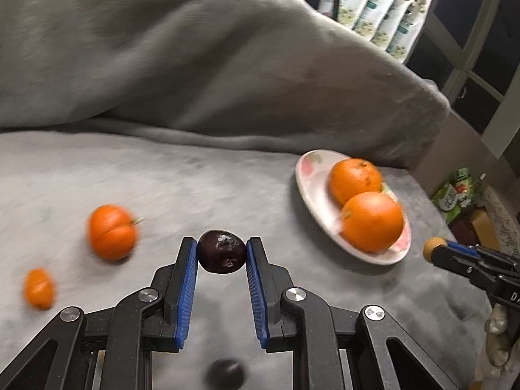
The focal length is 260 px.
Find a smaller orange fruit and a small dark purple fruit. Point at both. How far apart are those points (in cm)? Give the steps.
Smaller orange fruit: at (39, 289), depth ≈ 12.9 cm
Small dark purple fruit: at (221, 249), depth ≈ 11.2 cm
Difference in the image plane ≈ 12.7 cm
Depth difference = 12.9 - 11.2 = 1.7 cm
Straight-line distance = √(difference in the image plane² + depth difference²) = √(12.7² + 1.7²) = 12.8 cm
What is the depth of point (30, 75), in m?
0.201
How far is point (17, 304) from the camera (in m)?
0.124
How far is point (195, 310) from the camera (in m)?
0.172
